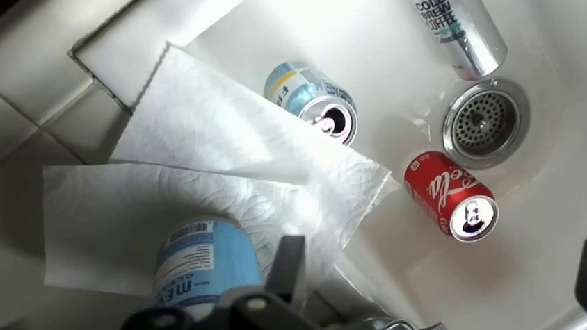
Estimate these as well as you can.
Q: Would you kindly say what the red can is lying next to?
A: The metal drain
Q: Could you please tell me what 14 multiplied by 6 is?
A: 84
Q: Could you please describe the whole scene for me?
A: The view looks down into a white sink with a metal drain, where several drink cans are lying, including a red one and a silver one. White paper towels are spread over the tiled edge and hang into the sink. A light blue can is near the dark gripper at the bottom of the photo.
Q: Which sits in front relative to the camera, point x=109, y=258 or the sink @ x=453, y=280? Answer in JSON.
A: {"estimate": "point x=109, y=258"}
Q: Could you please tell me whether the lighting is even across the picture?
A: No, bright with dark shadowed areas
